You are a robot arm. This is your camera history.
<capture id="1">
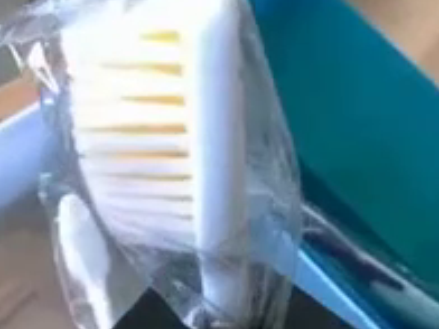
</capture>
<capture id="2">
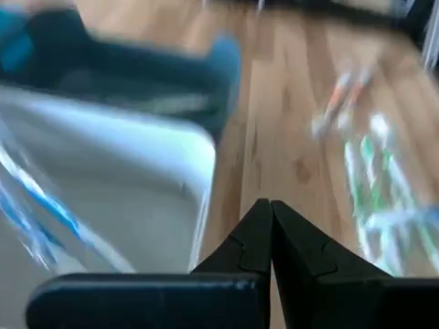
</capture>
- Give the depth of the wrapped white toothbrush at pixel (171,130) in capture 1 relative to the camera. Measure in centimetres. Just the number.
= 7.9
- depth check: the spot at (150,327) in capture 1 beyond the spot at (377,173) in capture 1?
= No
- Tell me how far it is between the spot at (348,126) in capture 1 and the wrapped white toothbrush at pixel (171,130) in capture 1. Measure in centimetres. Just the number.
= 25.7
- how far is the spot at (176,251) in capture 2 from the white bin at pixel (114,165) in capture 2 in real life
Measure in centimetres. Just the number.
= 8.8
